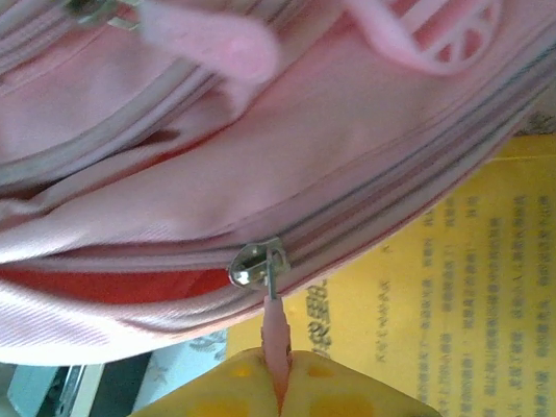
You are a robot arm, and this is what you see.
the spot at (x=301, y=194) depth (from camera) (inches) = 3.9
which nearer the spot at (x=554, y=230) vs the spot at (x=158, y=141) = spot at (x=158, y=141)
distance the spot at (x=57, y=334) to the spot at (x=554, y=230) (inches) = 5.7
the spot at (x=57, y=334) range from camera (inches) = 3.6
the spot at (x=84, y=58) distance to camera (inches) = 3.6
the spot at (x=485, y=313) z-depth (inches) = 5.3
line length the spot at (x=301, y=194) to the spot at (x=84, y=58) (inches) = 2.3
